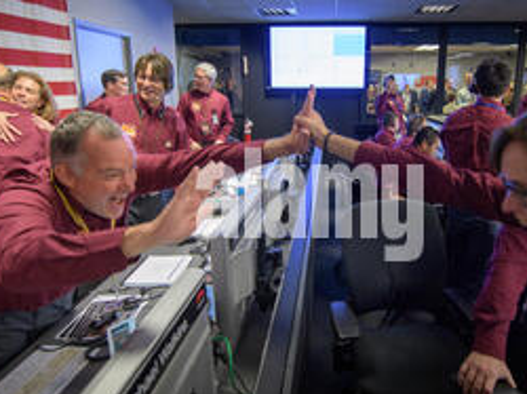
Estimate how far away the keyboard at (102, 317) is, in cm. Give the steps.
Opposite edges: (56, 339), (146, 297)
Actual span ~ 27.1 cm
Span in pixels = sqrt((146 - 56)**2 + (339 - 297)**2) = 99 px
Focal length ~ 430 px
Depth = focal length * actual span / span in pixels = 430 * 27.1 / 99 = 117.7 cm
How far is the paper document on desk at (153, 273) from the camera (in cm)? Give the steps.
Opposite edges: (122, 285), (192, 256)
Actual span ~ 26.6 cm
Span in pixels = sqrt((192 - 122)**2 + (285 - 256)**2) = 76 px
Depth = focal length * actual span / span in pixels = 430 * 26.6 / 76 = 150.5 cm
